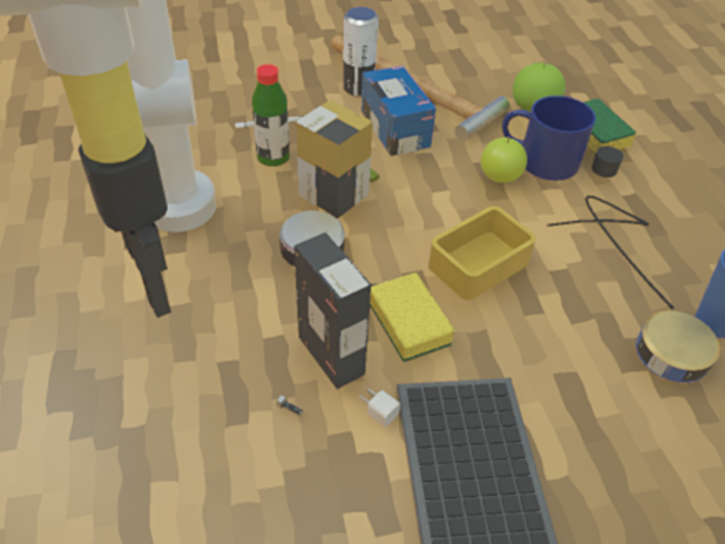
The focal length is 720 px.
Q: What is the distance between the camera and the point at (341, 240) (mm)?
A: About 923 millimeters.
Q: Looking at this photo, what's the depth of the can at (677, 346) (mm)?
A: About 823 millimeters.
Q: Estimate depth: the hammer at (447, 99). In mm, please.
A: About 1165 millimeters.
